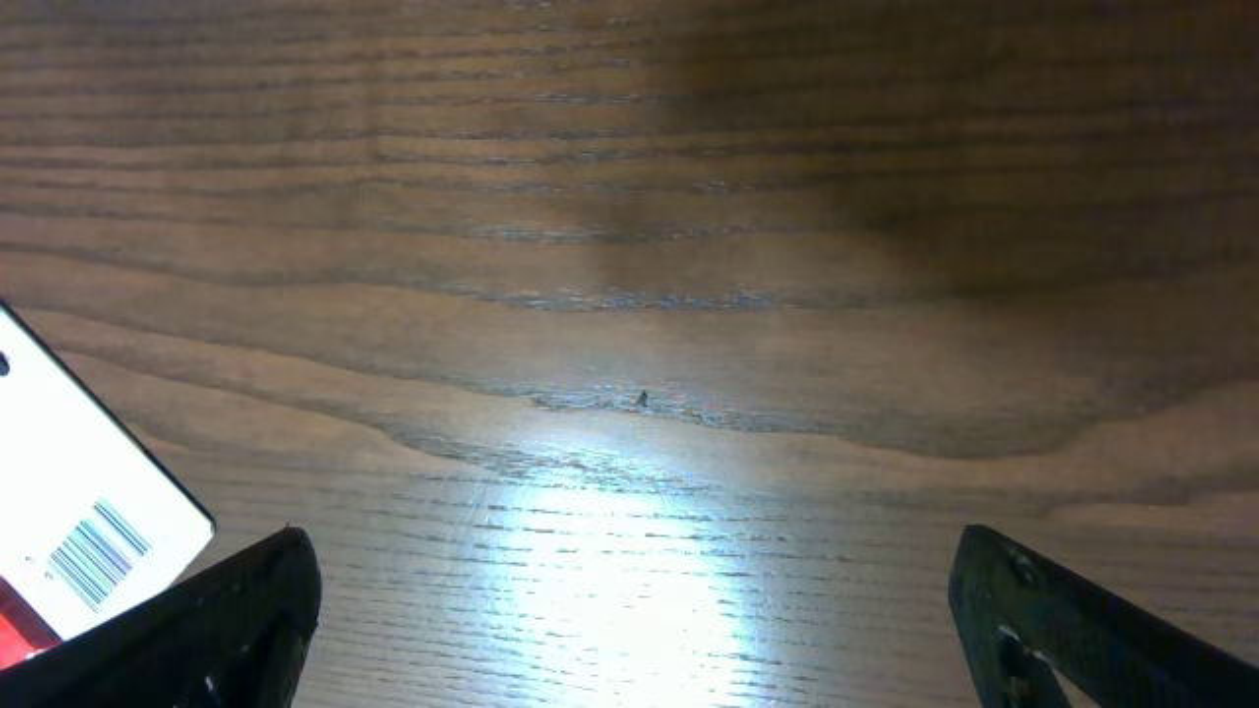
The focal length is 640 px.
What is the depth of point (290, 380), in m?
0.18
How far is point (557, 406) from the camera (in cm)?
16.6
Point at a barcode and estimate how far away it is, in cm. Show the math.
Location: (93, 559)
Endpoints: (73, 531), (124, 578)
Apparent span = √((124 − 73)² + (578 − 531)²) = 69 px
Actual span ≈ 2.2 cm
Depth = focal length × actual span / apparent span = 640 × 2.2 / 69 = 20.4 cm
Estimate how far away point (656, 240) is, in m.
0.15
